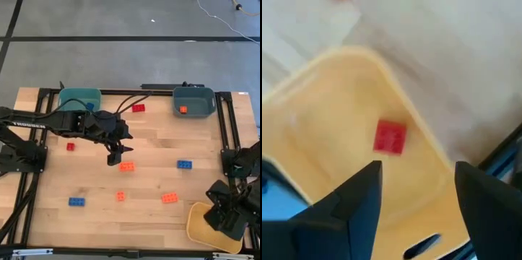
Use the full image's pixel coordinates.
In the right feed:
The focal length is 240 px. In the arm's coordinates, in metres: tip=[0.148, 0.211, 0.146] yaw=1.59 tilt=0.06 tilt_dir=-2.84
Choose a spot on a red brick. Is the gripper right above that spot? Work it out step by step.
Red brick: at (388, 137)
Going straight down, the gripper lands at: (410, 104)
Offset right in the picture ≈ -0.023 m
Offset up in the picture ≈ -0.033 m
Picture right, in the arm's axes = (cos(yaw), sin(yaw)) = (cos(1.59), sin(1.59)) = (-0.019, 1.000)
Picture up, in the arm's axes = (-sin(yaw), cos(yaw)) = (-1.000, -0.019)
Move = offset right × picture right + offset up × picture up = -0.023 × (-0.019, 1.000) + (-0.033) × (-1.000, -0.019) = (0.033, -0.022) m
Goal = tip + move = (0.148, 0.211) + (0.033, -0.022) = (0.181, 0.189) m
Distance to move = √(0.033² + (-0.022)²) = 0.040 m
Lined up (within 0.02 m)? 0.040 ≥ 0.02, so no
